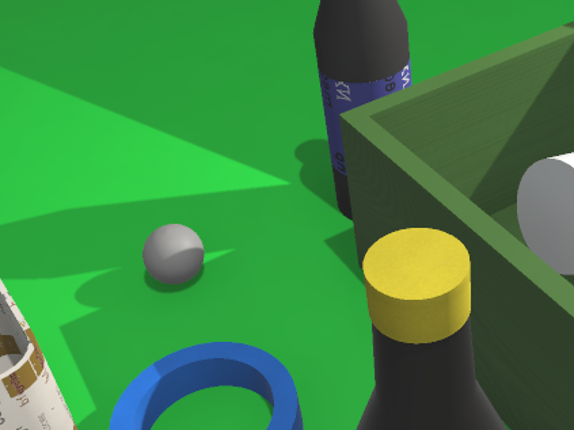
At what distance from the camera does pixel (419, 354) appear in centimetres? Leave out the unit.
25.2
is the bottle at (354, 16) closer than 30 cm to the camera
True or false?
False
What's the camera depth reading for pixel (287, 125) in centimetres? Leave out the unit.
74.2
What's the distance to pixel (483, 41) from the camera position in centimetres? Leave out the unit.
80.6
